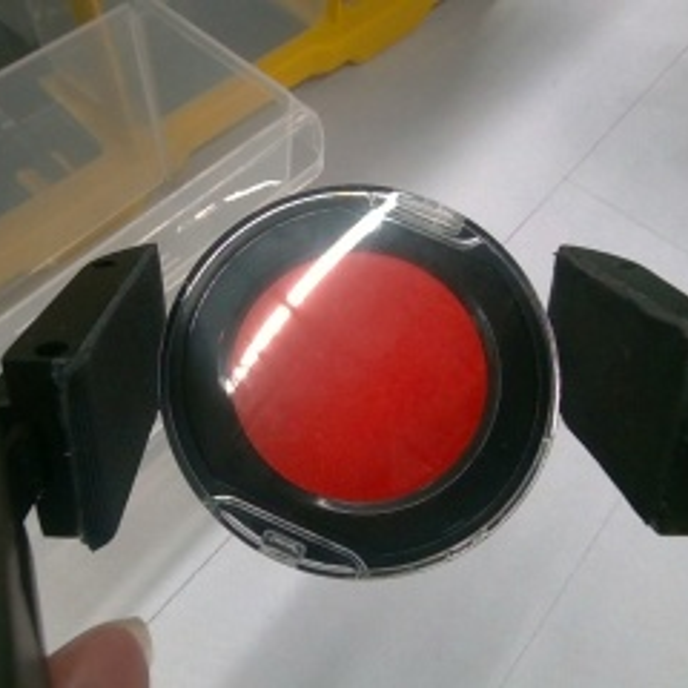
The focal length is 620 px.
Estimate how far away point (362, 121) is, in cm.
30.7
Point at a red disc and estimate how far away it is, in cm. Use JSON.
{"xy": [354, 382], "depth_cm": 8.9}
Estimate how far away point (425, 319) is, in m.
0.09
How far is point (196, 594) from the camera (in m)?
0.20
